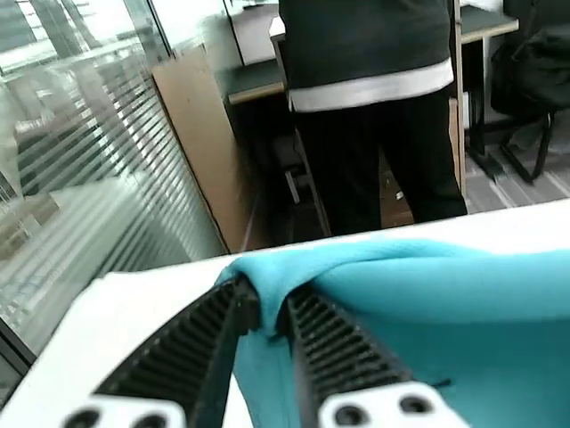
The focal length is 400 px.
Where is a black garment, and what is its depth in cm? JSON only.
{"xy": [343, 140], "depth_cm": 85.2}
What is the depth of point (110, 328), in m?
0.531
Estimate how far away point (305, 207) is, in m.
1.961
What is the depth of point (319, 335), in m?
0.095
